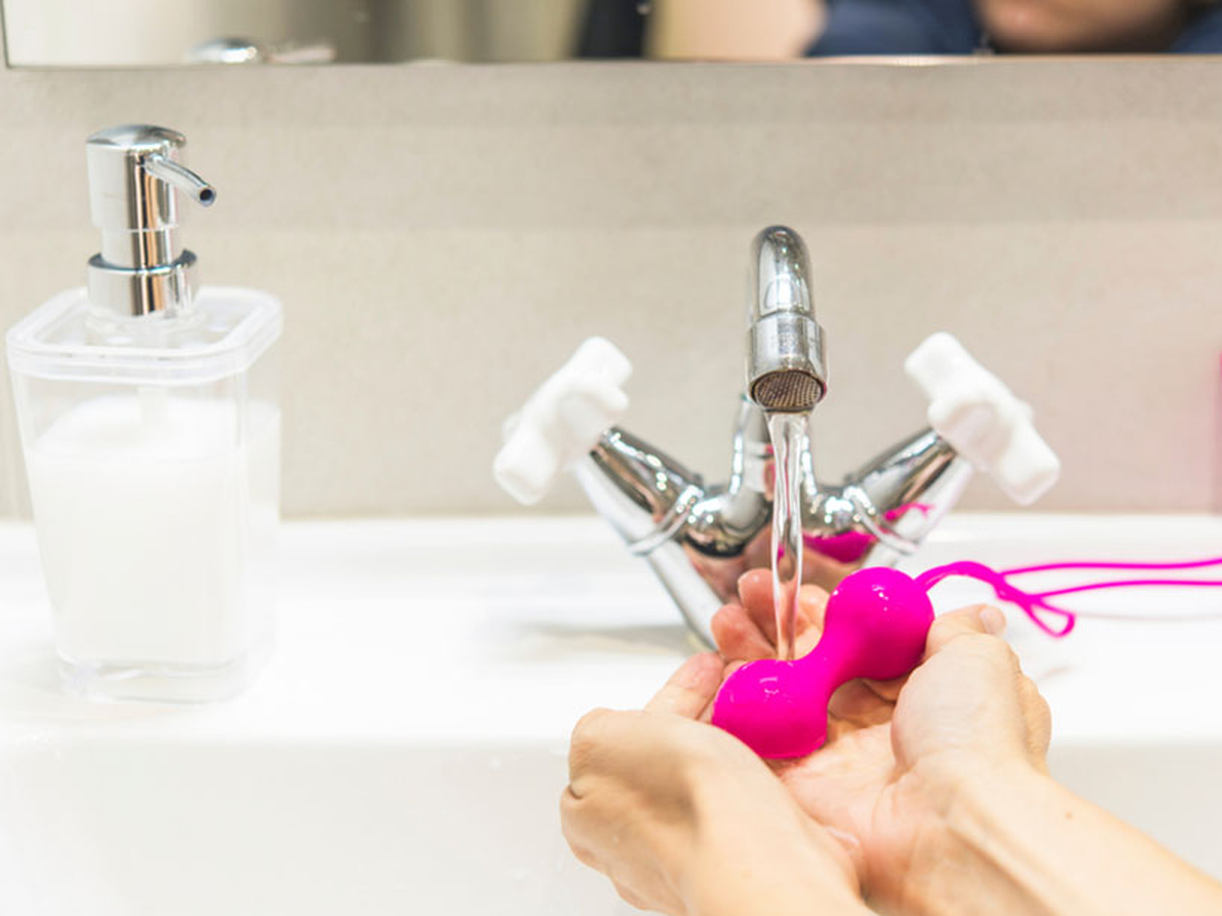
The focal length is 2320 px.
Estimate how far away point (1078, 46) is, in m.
0.793
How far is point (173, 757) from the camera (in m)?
0.727
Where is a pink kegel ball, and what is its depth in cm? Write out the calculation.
Pixel: (842, 655)
Edges: (737, 736), (922, 588)
Size in pixels = √((922 - 737)² + (736 - 588)²) = 237 px
Real size ≈ 7.4 cm
Depth = focal length × real size / size in pixels = 2320 × 7.4 / 237 = 72.4 cm
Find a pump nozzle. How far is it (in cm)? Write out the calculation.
Pixel: (141, 220)
Edges: (136, 126), (143, 314)
Size in pixels = √((143 - 136)² + (314 - 126)²) = 188 px
Real size ≈ 5.7 cm
Depth = focal length × real size / size in pixels = 2320 × 5.7 / 188 = 70.3 cm
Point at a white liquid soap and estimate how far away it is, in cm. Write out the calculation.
Pixel: (157, 531)
Edges: (148, 388), (169, 667)
Size in pixels = √((169 - 148)² + (667 - 388)²) = 280 px
Real size ≈ 8.7 cm
Depth = focal length × real size / size in pixels = 2320 × 8.7 / 280 = 72.1 cm
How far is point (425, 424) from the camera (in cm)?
84.1
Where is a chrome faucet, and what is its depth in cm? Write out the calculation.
Pixel: (742, 504)
Edges: (500, 458), (1052, 463)
Size in pixels = √((1052 - 500)² + (463 - 458)²) = 552 px
Real size ≈ 18.2 cm
Depth = focal length × real size / size in pixels = 2320 × 18.2 / 552 = 76.5 cm
